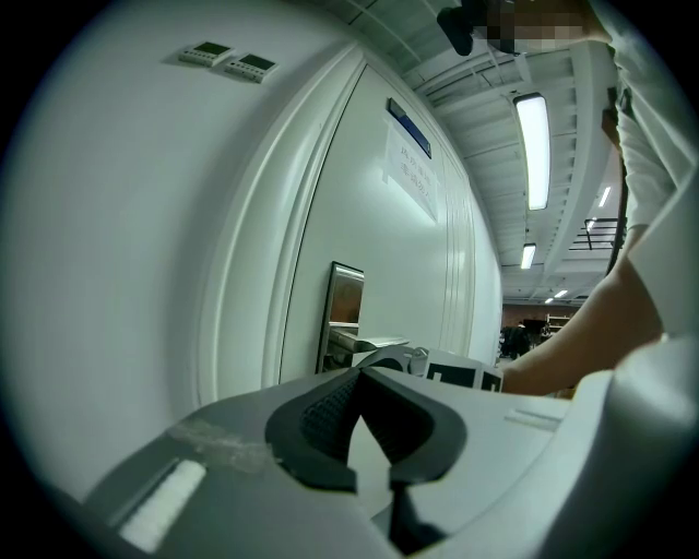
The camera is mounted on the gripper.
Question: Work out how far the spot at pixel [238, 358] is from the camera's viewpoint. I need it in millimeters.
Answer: 170mm

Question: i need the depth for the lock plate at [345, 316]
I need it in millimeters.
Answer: 282mm

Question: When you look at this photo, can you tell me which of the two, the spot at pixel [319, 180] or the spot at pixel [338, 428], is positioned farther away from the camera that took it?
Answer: The spot at pixel [319, 180]

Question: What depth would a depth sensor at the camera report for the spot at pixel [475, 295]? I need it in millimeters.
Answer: 917mm

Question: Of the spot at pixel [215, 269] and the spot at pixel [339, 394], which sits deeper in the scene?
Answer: The spot at pixel [215, 269]

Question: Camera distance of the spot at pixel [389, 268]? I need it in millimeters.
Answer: 374mm

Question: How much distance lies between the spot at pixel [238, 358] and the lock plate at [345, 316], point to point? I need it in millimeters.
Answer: 175mm

